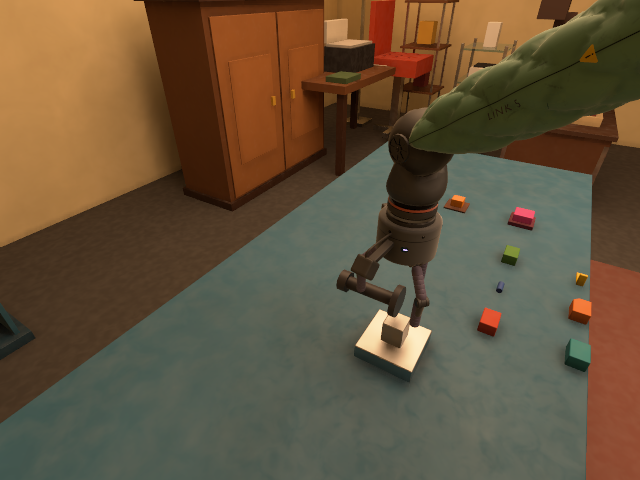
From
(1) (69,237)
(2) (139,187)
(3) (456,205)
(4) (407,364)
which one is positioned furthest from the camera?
(2) (139,187)

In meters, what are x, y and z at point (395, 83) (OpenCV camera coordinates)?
(0.741, -1.536, 3.602)

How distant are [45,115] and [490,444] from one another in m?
2.792

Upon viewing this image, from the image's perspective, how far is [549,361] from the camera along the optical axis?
61.5 cm

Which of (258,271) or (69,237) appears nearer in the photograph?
(258,271)

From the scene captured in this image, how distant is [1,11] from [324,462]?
269.0 cm

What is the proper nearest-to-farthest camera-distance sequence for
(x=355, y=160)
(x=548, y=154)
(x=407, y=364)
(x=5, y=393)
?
(x=407, y=364)
(x=5, y=393)
(x=548, y=154)
(x=355, y=160)

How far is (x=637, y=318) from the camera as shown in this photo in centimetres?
172.6

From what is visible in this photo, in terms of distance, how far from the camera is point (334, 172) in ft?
10.370

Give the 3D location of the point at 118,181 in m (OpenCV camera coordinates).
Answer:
(-1.522, -0.442, 2.771)

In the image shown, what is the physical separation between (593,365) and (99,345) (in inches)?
82.89

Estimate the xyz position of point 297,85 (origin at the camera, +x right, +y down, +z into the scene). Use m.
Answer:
(-0.172, -1.180, 2.804)

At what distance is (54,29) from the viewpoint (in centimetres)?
215.9

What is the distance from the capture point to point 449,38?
145.20 inches

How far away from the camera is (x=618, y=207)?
2636 mm

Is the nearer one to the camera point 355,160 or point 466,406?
point 466,406

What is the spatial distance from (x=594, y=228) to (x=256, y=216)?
2.246 m

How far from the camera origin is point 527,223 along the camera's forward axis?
0.950 metres

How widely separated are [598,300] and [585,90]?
2025mm

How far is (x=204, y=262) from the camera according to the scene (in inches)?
83.39

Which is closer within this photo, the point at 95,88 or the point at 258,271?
the point at 258,271

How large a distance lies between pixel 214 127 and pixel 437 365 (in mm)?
2122

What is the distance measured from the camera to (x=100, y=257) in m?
2.161
